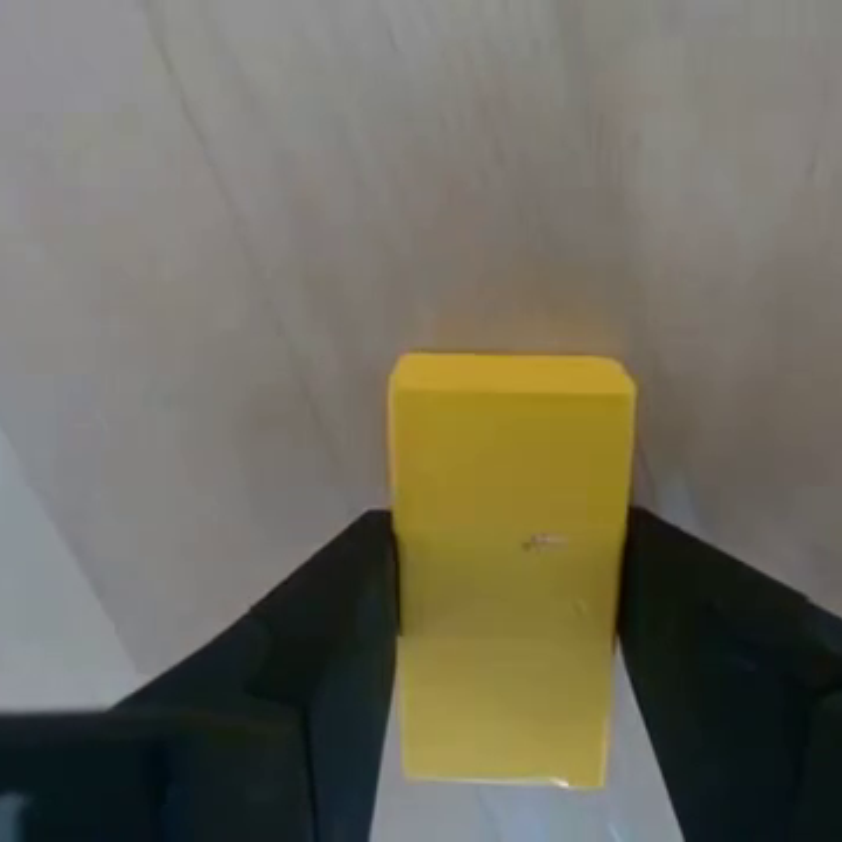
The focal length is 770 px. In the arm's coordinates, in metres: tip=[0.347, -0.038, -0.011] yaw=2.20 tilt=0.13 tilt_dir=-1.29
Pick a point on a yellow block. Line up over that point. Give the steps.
Yellow block: at (513, 550)
Going straight down, the gripper lands at: (507, 551)
Gap right in the image ≈ 0.001 m
Gap up in the image ≈ 0.007 m
Image right, in the arm's axes = (cos(yaw), sin(yaw)) = (cos(2.20), sin(2.20)) = (-0.589, 0.808)
Image up, in the arm's axes = (-sin(yaw), cos(yaw)) = (-0.808, -0.589)
Move = gap right · image right + gap up · image up = 0.001 · (-0.589, 0.808) + 0.007 · (-0.808, -0.589) = (-0.006, -0.003) m
New position = tip + move = (0.347, -0.038) + (-0.006, -0.003) = (0.341, -0.041) m
Distance to move = √((-0.006)² + (-0.003)²) = 0.007 m
Lined up before moving (within 0.02 m)? 0.007 < 0.02, so yes
